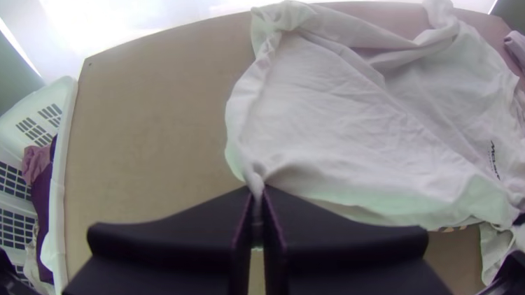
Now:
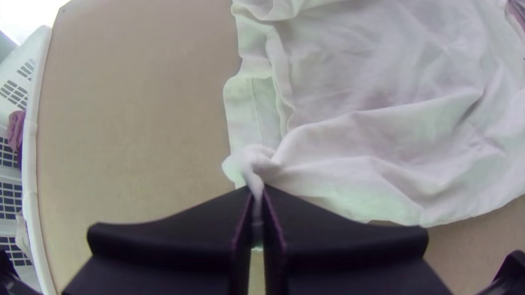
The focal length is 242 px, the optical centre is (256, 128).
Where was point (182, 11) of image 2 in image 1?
[218, 104]
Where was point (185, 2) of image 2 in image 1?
[220, 93]
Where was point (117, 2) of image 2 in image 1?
[148, 74]
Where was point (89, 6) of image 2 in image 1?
[118, 69]
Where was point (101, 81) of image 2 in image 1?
[136, 164]
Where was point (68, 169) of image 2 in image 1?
hidden
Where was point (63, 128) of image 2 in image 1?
[95, 201]
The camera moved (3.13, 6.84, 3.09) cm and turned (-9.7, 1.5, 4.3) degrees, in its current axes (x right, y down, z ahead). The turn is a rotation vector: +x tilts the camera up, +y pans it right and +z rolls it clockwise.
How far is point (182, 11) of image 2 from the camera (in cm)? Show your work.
Match in image 1: (218, 104)
Lens distortion: too large to triangulate
Depth: about 26.8 cm
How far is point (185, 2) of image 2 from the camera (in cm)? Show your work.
Match in image 1: (220, 93)
Lens distortion: too large to triangulate
Depth: about 27.3 cm
